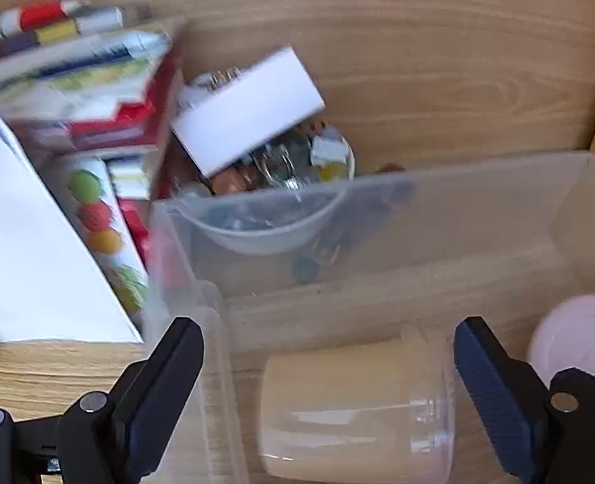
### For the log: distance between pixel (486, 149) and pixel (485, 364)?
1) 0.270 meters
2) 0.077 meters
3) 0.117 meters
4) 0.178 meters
1) 0.270 meters

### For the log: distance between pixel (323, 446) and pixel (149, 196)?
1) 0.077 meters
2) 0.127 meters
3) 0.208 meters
2) 0.127 meters

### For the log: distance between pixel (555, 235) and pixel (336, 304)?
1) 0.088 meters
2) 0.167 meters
2) 0.167 meters

